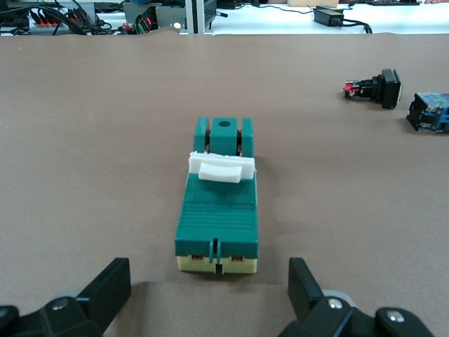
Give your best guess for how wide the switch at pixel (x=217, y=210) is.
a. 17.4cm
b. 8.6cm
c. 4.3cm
c
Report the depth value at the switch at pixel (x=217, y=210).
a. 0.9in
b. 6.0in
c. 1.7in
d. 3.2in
b
